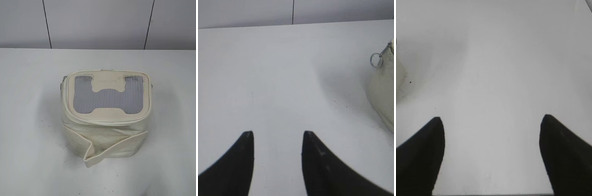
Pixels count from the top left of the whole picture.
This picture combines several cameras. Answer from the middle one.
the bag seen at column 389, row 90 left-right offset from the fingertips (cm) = 21.0 right
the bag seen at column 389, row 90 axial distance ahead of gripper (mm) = 249
